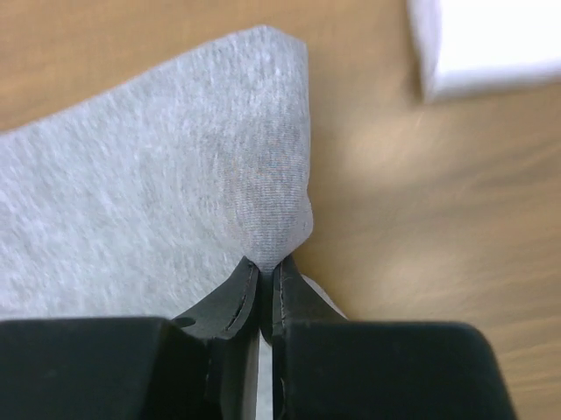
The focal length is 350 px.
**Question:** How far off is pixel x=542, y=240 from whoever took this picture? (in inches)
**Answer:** 7.1 in.

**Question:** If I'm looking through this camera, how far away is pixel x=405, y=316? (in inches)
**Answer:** 7.5 in.

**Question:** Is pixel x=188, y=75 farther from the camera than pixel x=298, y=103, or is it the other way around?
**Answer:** Pixel x=188, y=75.

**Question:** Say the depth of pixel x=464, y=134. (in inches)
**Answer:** 7.0 in.

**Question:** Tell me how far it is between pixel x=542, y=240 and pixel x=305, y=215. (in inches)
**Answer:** 5.3 in.

